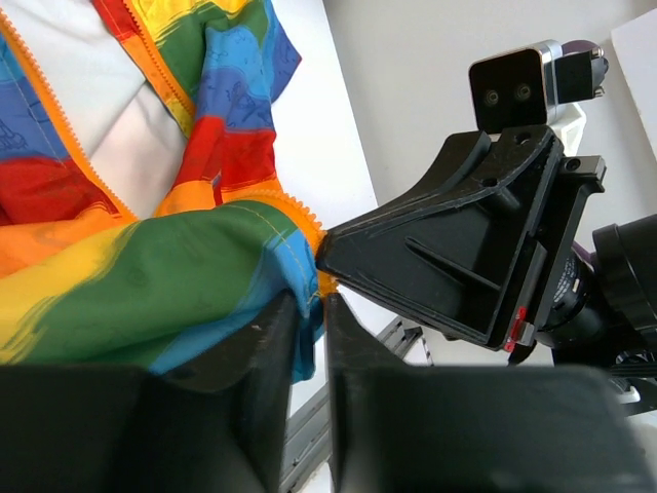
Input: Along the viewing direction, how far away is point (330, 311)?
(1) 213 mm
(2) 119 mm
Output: (2) 119 mm
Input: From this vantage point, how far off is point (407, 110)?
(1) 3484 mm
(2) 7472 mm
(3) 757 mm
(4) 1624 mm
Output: (3) 757 mm
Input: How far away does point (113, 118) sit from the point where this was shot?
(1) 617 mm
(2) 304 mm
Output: (2) 304 mm
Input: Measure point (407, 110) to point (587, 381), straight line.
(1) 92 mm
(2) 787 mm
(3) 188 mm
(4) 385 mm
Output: (2) 787 mm
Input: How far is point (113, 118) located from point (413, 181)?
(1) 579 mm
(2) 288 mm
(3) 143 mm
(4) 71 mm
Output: (1) 579 mm
